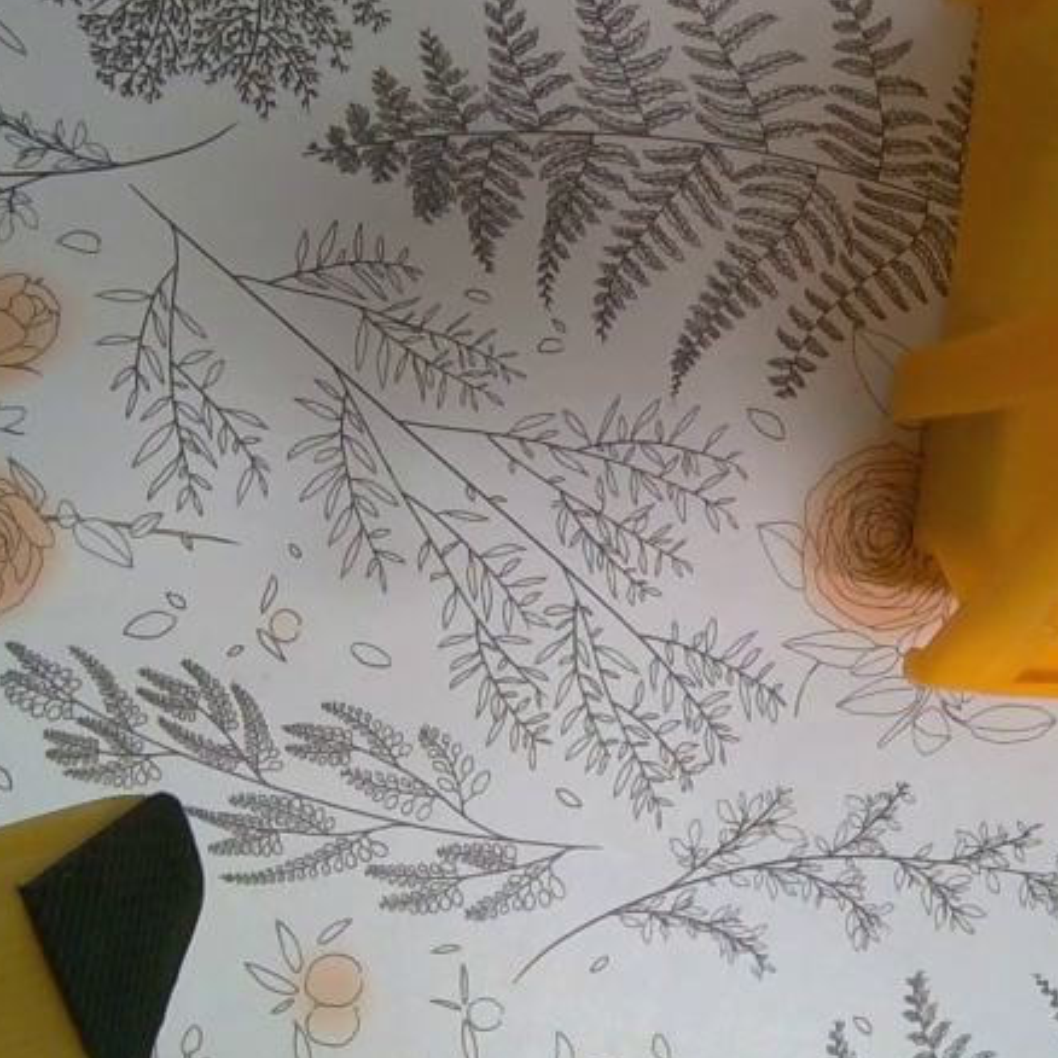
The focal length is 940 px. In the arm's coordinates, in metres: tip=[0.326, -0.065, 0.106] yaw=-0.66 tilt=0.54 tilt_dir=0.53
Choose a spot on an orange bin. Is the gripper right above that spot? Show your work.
Orange bin: pixel (1054, 392)
Where the gripper would land: (546, 691)
Error right in the picture ≈ 0.070 m
Error up in the picture ≈ 0.050 m
Picture right, in the arm's axes = (cos(yaw), sin(yaw)) = (cos(-0.66), sin(-0.66)) = (0.790, -0.613)
Picture up, in the arm's axes = (-sin(yaw), cos(yaw)) = (0.613, 0.790)
Move = error right × picture right + error up × picture up = 0.070 × (0.790, -0.613) + 0.050 × (0.613, 0.790) = (0.086, -0.003) m
Target = tip + move = (0.326, -0.065) + (0.086, -0.003) = (0.412, -0.068) m
Distance to move = √(0.086² + (-0.003)²) = 0.086 m
Lined up (within 0.02 m)? 0.086 ≥ 0.02, so no
